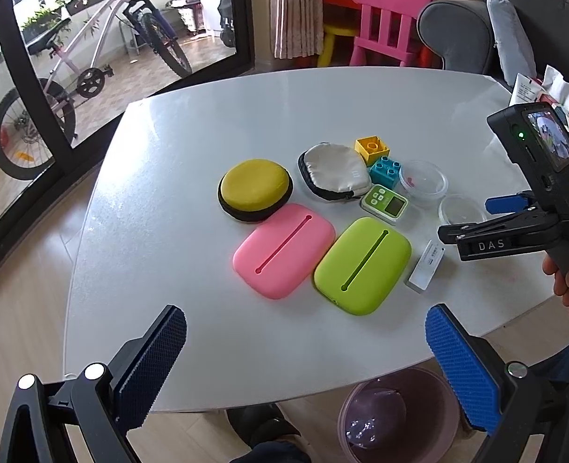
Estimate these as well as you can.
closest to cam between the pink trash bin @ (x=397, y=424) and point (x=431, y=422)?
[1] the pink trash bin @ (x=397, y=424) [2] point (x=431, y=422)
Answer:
2
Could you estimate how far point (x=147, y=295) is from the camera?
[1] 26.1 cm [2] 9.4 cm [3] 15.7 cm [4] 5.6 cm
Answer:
1
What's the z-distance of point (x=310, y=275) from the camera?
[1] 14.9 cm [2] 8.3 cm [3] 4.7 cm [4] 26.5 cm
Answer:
4
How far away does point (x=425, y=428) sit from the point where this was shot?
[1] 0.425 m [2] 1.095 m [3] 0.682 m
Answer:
1
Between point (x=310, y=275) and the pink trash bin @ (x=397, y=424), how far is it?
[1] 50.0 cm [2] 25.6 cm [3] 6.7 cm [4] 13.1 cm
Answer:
1
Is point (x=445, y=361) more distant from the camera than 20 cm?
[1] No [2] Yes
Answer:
1
